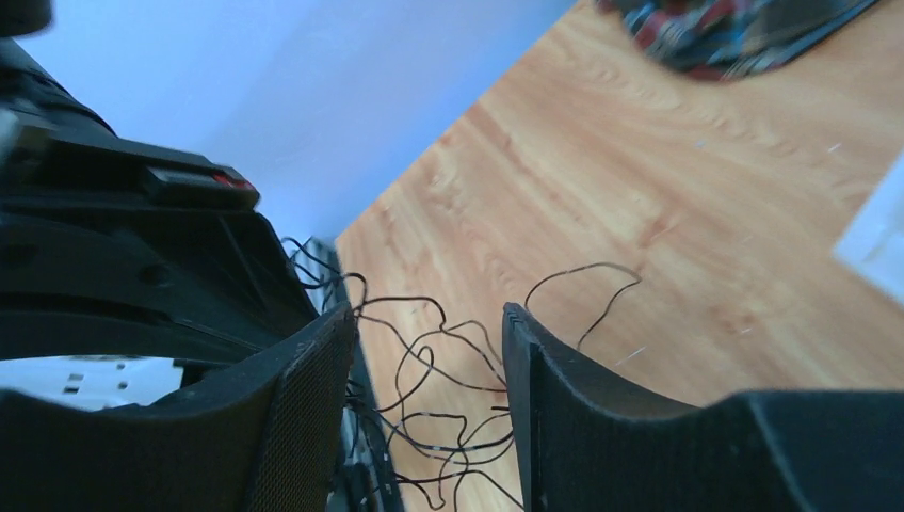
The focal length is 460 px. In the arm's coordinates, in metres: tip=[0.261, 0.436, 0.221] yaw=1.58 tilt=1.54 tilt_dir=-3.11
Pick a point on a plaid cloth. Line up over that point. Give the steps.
Plaid cloth: at (723, 40)
Where the gripper would land: (632, 455)
Offset right in the picture ≈ 0.153 m
Offset up in the picture ≈ 0.279 m
Picture right, in the arm's axes = (cos(yaw), sin(yaw)) = (cos(1.58), sin(1.58)) = (-0.009, 1.000)
Picture up, in the arm's axes = (-sin(yaw), cos(yaw)) = (-1.000, -0.009)
Move = offset right × picture right + offset up × picture up = 0.153 × (-0.009, 1.000) + 0.279 × (-1.000, -0.009) = (-0.280, 0.150) m
New position = tip + move = (0.261, 0.436) + (-0.280, 0.150) = (-0.019, 0.586) m
Length of the move = √((-0.280)² + 0.150²) = 0.318 m
Lined up before moving (within 0.02 m)? 0.318 ≥ 0.02, so no
